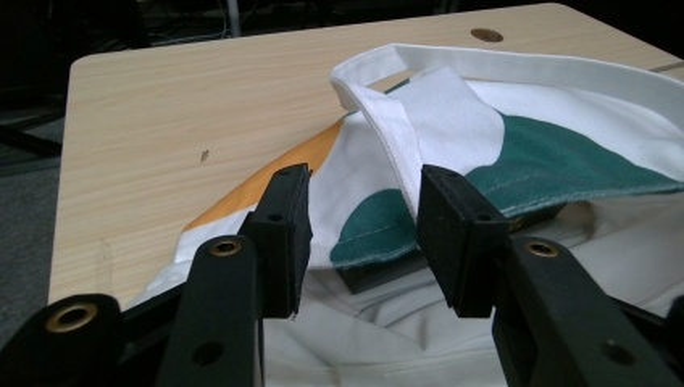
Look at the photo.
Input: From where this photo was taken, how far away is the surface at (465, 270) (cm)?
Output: 8.1cm
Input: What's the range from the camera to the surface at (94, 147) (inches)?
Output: 12.0in
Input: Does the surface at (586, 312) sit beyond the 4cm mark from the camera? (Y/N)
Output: Y
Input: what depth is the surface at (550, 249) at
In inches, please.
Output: 2.8in
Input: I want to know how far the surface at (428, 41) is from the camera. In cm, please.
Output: 50.0cm
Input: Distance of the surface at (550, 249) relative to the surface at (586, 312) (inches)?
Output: 0.7in
